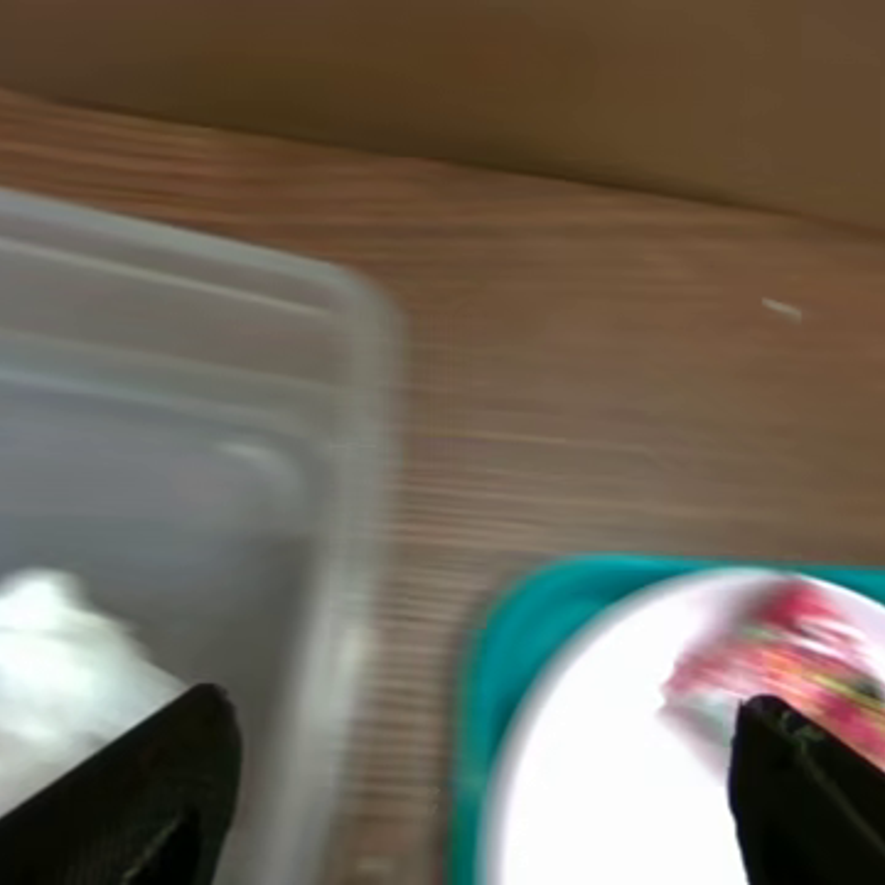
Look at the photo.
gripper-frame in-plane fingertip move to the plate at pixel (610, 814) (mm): 40 right; 150 down
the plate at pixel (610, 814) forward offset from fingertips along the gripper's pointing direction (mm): 109
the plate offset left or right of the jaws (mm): 40 right
